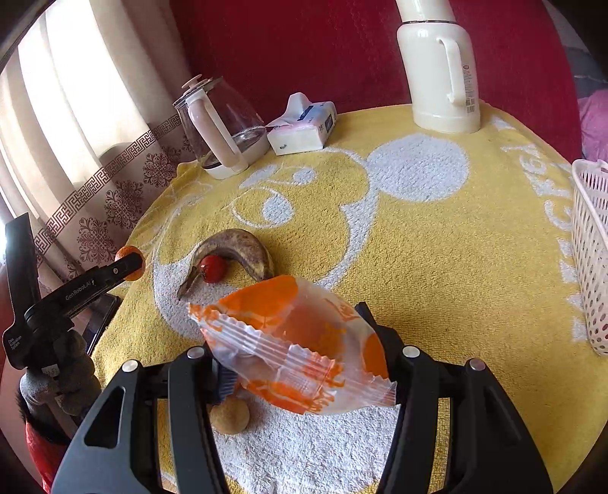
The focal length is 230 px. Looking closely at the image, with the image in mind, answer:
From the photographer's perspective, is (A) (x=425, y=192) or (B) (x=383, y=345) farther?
(A) (x=425, y=192)

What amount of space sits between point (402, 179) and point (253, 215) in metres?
0.182

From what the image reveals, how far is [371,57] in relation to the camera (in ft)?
1.935

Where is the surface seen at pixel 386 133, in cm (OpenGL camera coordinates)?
(13.4, 18.1, -31.7)

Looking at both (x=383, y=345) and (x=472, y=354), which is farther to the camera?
(x=472, y=354)

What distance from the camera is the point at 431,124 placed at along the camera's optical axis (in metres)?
0.285

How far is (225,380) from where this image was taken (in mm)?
74

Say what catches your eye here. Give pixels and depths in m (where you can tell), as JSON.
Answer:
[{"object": "small brown round fruit", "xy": [230, 414], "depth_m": 0.116}, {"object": "white basket", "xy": [593, 247]}, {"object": "clear wrapper", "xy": [266, 304]}]

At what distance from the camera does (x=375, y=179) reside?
0.803ft

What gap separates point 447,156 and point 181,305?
13.94 inches

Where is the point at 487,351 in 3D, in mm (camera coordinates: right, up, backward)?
(115, -63, -100)

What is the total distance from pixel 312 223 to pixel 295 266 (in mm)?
53

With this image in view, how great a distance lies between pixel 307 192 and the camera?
27.0 cm

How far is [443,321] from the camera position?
0.127m

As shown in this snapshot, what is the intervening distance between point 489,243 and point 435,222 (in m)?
0.054

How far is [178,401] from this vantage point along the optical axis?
0.051 m

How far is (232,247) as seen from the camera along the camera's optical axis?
8.72 inches

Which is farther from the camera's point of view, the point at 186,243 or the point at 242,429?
the point at 186,243
